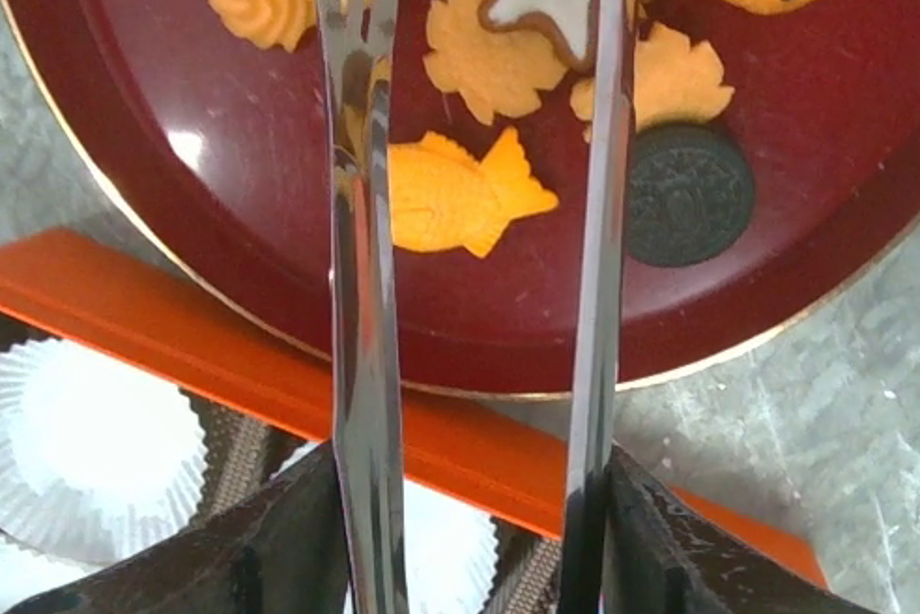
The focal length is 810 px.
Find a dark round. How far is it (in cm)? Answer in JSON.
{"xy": [689, 180], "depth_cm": 23.6}
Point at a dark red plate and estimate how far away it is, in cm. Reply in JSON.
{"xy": [876, 73], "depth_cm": 24.1}
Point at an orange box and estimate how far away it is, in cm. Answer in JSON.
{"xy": [83, 292], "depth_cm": 25.4}
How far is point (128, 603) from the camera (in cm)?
7.4
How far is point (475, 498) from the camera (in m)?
0.244
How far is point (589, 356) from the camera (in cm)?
12.3
